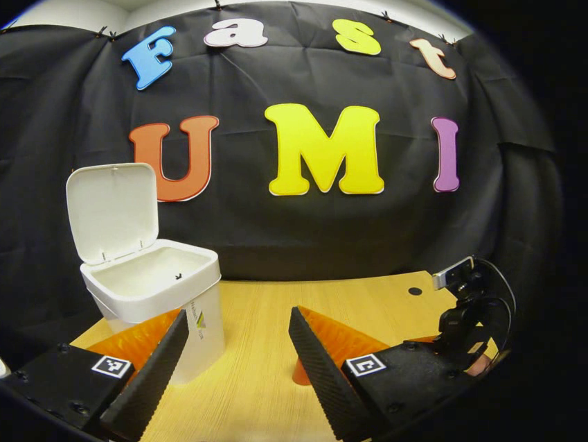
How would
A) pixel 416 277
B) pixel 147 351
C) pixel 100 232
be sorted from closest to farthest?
pixel 147 351 < pixel 100 232 < pixel 416 277

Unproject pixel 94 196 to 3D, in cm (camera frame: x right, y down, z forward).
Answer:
(-30.9, -4.6, 24.2)

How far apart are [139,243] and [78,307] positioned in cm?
58.7

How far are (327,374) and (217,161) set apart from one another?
612 millimetres

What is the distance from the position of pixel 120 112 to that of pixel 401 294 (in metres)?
1.173

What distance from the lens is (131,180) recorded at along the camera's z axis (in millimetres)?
311

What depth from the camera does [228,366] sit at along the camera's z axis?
0.356m

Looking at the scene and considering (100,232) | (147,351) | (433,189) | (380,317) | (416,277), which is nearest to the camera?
(147,351)

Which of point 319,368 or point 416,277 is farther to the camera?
point 416,277

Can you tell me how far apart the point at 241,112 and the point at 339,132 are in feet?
0.935

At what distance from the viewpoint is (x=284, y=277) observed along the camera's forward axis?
710 mm

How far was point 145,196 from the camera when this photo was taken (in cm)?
35.1

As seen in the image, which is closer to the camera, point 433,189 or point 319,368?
point 319,368

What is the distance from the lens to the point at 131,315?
0.615 feet

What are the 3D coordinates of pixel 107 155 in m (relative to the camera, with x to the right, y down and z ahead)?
(-0.608, -0.259, 0.517)

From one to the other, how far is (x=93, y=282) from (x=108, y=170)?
208mm

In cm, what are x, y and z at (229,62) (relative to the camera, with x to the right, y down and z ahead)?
(-16.6, -57.9, 51.4)

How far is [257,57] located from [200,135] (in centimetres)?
35.6

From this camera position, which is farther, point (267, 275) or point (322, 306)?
point (267, 275)

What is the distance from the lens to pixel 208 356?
33.1cm

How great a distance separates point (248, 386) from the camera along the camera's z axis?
0.306 metres

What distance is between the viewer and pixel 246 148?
1.884ft

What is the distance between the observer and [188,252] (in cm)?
36.7
